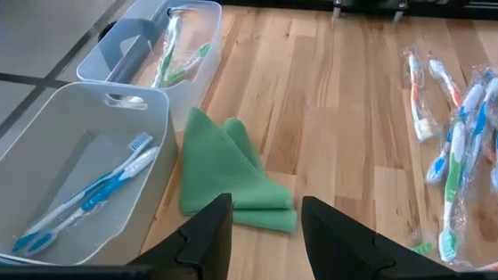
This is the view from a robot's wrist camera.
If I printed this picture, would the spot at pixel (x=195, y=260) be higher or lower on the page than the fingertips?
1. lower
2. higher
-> 1
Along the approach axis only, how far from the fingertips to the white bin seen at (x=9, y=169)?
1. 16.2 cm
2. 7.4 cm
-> 1
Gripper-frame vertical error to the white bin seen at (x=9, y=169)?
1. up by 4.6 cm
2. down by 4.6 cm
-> 2
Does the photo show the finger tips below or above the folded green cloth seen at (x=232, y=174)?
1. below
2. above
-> 1
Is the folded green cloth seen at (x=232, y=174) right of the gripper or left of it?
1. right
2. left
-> 2
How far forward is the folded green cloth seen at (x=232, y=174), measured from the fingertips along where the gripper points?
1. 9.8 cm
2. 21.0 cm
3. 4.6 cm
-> 2
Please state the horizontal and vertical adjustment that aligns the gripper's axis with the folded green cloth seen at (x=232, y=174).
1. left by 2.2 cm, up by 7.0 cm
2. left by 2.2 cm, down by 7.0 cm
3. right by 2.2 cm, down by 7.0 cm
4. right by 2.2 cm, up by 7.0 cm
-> 2
